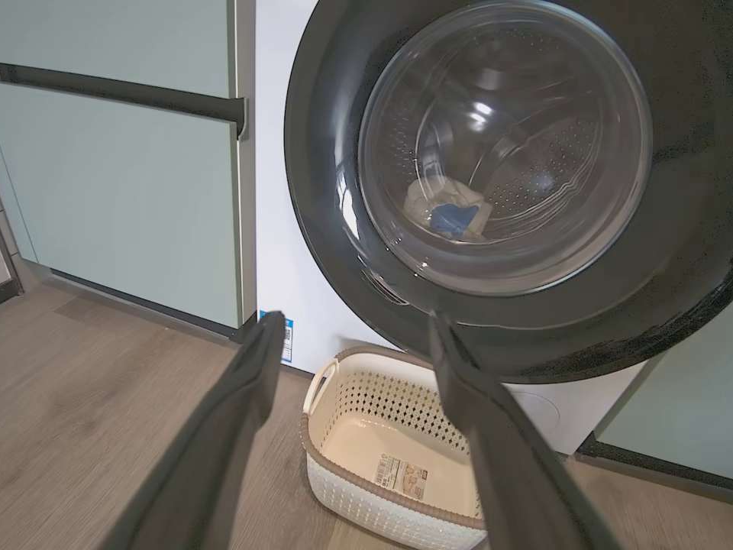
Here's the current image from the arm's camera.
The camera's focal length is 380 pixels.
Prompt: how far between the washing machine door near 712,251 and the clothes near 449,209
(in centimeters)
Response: 27.8 centimeters

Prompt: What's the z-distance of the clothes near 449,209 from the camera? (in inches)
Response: Around 19.7 inches.

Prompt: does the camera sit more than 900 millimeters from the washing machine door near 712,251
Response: no

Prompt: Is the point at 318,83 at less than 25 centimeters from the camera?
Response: no

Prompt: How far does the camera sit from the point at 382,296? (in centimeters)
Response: 53.2 centimeters.

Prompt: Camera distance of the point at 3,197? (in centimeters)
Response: About 72.4 centimeters.

